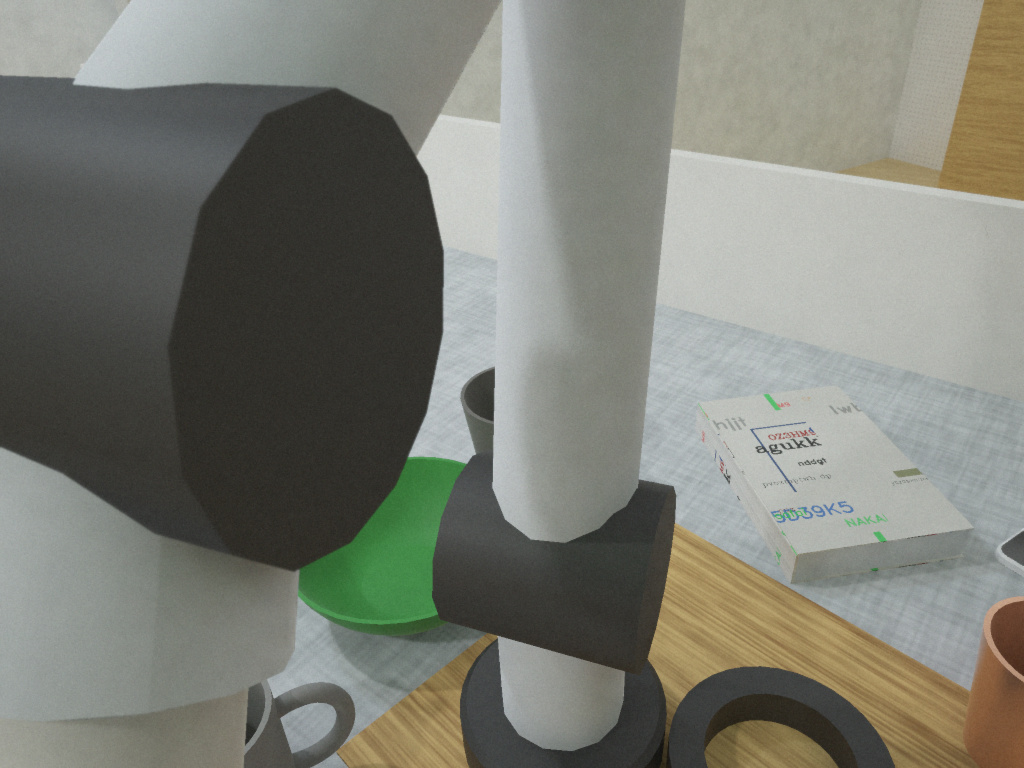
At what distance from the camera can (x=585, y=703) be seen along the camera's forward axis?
14.91 inches

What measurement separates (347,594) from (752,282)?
524 millimetres

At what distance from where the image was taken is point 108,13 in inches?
79.90

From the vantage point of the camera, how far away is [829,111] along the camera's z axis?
3.562 metres

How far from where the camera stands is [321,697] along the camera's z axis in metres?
0.394

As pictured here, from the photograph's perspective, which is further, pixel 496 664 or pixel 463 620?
pixel 496 664

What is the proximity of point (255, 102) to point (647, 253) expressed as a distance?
0.195 m

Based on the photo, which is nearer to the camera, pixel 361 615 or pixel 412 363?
pixel 412 363

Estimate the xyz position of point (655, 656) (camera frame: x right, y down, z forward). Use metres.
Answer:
(0.089, 0.169, 0.484)

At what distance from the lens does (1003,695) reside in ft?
1.242

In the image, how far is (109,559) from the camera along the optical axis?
125 millimetres

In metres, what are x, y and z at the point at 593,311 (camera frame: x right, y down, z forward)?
(0.031, -0.027, 0.292)

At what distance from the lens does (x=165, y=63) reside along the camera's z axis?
13.7 centimetres

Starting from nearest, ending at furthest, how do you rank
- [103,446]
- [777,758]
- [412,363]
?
[103,446] < [412,363] < [777,758]

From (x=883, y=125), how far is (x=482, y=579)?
4137 millimetres

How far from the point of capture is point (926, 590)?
1.714 feet

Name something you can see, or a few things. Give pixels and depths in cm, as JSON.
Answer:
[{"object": "book", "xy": [827, 485], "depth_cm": 57.5}]

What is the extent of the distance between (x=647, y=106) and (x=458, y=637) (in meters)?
0.361
